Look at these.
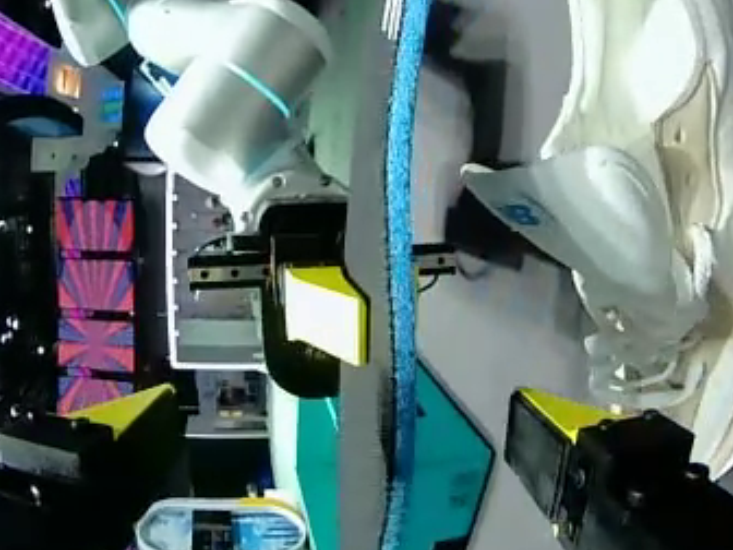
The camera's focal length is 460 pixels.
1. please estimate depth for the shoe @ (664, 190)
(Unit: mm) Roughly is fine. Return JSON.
{"value_mm": 129}
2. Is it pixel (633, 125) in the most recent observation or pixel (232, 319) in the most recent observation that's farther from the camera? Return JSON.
{"value": "pixel (232, 319) in the most recent observation"}
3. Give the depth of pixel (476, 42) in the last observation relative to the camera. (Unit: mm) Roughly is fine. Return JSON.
{"value_mm": 447}
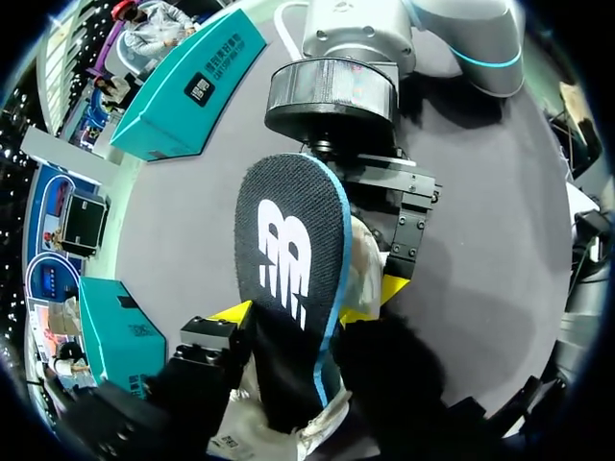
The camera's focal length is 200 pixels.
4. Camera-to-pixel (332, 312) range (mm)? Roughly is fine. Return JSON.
{"value_mm": 76}
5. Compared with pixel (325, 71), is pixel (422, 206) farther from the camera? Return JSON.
{"value": true}
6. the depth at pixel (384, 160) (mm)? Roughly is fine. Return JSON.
{"value_mm": 117}
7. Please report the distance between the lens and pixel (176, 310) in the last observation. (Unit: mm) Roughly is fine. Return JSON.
{"value_mm": 277}
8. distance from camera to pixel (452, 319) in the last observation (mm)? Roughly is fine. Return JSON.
{"value_mm": 141}
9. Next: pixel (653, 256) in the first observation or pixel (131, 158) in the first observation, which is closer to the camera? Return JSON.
{"value": "pixel (653, 256) in the first observation"}
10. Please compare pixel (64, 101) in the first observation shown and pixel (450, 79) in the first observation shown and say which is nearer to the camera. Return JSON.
{"value": "pixel (450, 79) in the first observation shown"}
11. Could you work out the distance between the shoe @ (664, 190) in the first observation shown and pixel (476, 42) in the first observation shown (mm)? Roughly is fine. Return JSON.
{"value_mm": 390}
